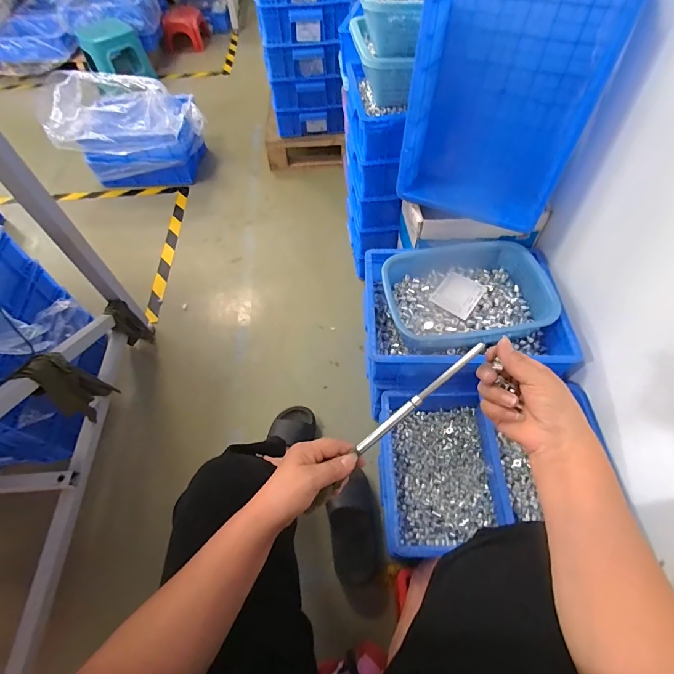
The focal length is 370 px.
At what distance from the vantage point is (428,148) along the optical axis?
843 mm

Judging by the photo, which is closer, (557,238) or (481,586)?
(481,586)

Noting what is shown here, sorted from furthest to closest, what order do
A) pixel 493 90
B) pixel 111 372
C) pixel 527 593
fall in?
pixel 111 372 > pixel 493 90 > pixel 527 593

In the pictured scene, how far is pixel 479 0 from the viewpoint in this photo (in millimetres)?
642

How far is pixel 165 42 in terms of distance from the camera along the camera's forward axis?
2.094 meters

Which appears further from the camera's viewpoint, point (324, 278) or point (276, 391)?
point (324, 278)

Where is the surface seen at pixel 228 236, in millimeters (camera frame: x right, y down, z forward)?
(-392, -363, 1330)

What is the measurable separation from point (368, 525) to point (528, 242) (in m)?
0.728

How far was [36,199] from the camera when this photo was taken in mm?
742

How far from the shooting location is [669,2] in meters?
0.513

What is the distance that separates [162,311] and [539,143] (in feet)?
3.621

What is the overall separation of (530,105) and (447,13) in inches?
8.85

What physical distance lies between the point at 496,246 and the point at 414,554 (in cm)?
67.4

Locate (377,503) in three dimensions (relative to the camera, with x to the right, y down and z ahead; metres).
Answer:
(0.090, 0.363, 0.807)

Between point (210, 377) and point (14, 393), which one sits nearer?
point (14, 393)

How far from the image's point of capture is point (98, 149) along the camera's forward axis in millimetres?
1394

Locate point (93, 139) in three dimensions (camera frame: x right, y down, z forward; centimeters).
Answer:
(-89.5, -72.7, 135.7)

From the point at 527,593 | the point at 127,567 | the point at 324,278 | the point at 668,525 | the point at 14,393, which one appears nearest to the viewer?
the point at 527,593

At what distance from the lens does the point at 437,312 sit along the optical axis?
0.810 meters

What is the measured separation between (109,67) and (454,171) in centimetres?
182.4

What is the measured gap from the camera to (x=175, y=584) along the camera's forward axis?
35.8 cm

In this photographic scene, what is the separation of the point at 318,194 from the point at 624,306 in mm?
1130

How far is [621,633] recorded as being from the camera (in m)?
0.273
